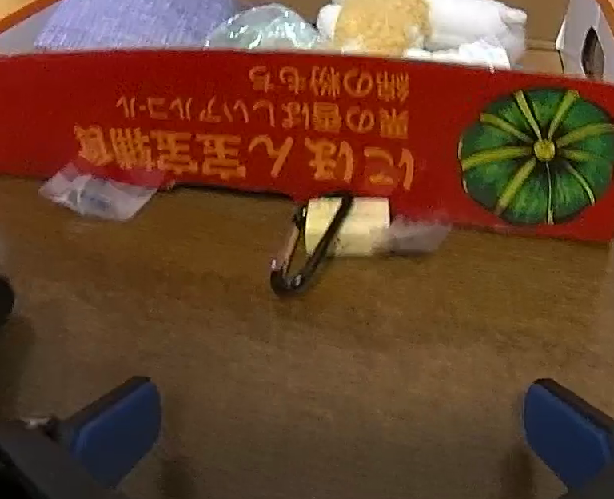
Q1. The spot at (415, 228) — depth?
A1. Around 226 millimetres.

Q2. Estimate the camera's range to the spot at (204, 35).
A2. Around 290 millimetres.

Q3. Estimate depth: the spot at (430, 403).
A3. Around 172 millimetres.

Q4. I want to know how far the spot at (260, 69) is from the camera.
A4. Around 210 millimetres.

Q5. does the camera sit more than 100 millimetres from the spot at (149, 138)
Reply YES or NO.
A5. YES.

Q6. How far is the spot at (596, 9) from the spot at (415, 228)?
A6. Around 179 millimetres.

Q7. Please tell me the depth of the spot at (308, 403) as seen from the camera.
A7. Around 175 millimetres.

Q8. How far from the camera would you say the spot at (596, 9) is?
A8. Around 281 millimetres.

